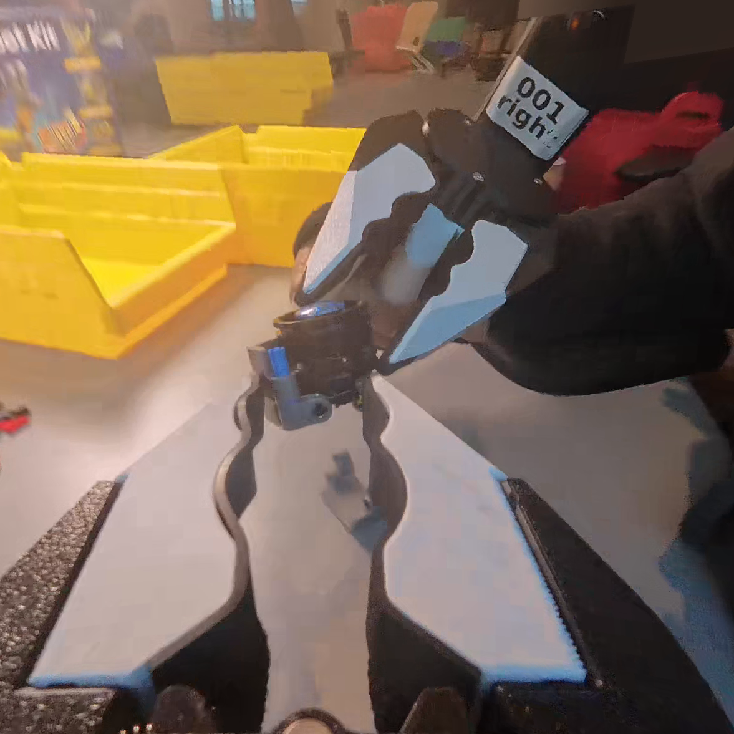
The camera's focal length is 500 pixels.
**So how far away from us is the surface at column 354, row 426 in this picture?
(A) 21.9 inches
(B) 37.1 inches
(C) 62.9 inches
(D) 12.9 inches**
D

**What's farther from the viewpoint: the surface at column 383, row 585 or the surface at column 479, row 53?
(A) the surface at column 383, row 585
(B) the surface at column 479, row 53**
B

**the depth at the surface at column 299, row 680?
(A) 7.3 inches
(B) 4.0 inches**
A

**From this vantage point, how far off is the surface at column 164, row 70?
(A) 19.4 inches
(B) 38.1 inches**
B

